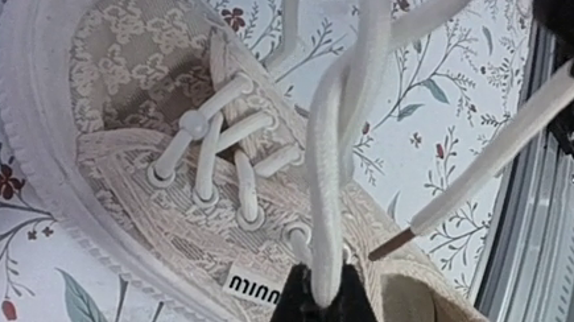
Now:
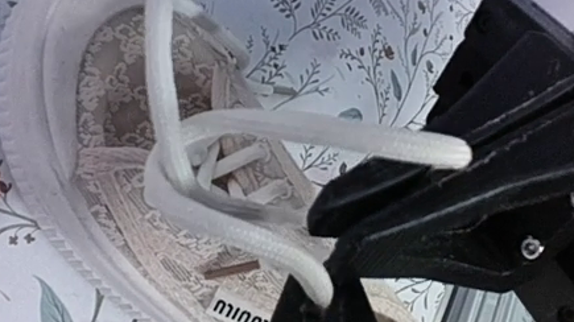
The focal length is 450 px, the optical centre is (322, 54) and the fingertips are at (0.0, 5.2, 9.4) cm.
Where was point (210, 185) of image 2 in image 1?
[215, 159]
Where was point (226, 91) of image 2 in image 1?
[225, 61]
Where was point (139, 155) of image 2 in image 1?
[140, 135]
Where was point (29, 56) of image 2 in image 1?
[20, 49]
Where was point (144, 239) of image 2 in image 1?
[152, 220]
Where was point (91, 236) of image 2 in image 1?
[100, 223]
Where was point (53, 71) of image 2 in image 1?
[44, 61]
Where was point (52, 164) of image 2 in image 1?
[54, 154]
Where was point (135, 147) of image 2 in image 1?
[137, 127]
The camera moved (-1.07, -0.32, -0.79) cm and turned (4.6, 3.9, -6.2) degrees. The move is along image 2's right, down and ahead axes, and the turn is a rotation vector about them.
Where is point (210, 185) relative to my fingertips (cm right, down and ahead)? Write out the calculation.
Same point in image 1: (215, 159)
Lens distortion: small
Without the rotation = (215, 159) rotated by (-4.6, -3.9, 6.2) degrees = (166, 186)
Disparity in x = 166 - 210 = -44 px
Pixels from centre = 166 - 322 = -156 px
Depth = (focal length * move right - pixels from centre * move ahead) / disparity = (450 * (-1.07) - (-156) * (-0.79)) / (-44) = (-481.5 - 123.24) / (-44) = -604.74 / (-44) = 13.7 cm
Right of the camera ≈ -3.6 cm
Down from the camera ≈ 4.2 cm
Offset = (right, down, depth) - fingertips = (-3.6, 4.2, 13.7) - (0.0, 5.2, 9.4) = (-3.6, -1.0, 4.3) cm
Would the fingertips close on that exact spot? no
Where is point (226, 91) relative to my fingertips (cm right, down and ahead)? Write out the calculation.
Same point in image 1: (225, 61)
Lens distortion: small
Without the rotation = (225, 61) rotated by (-4.6, -3.9, 6.2) degrees = (190, 85)
Disparity in x = 190 - 226 = -36 px
Pixels from centre = 190 - 322 = -132 px
Depth = (focal length * move right - pixels from centre * move ahead) / disparity = (450 * (-1.07) - (-132) * (-0.79)) / (-36) = (-481.5 - 104.28) / (-36) = -585.78 / (-36) = 16.3 cm
Right of the camera = (x - centre x) * depth / focal length = (226 - 322) * 16.3 / 450 = -3.5 cm
Down from the camera = (y - centre y) * depth / focal length = (91 - 54) * 16.3 / 450 = 1.3 cm
Offset = (right, down, depth) - fingertips = (-3.5, 1.3, 16.3) - (0.0, 5.2, 9.4) = (-3.5, -3.9, 6.9) cm
Would the fingertips close on that exact spot? no
